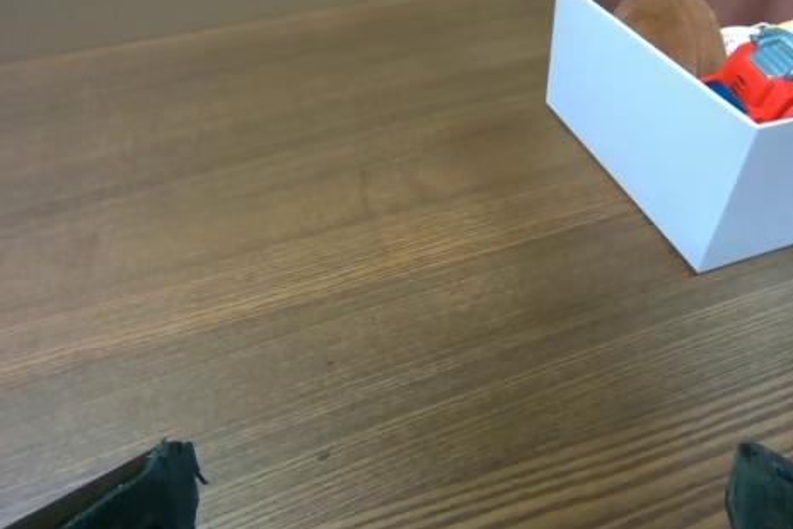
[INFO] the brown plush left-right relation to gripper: Right
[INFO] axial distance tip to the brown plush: 11.2 inches
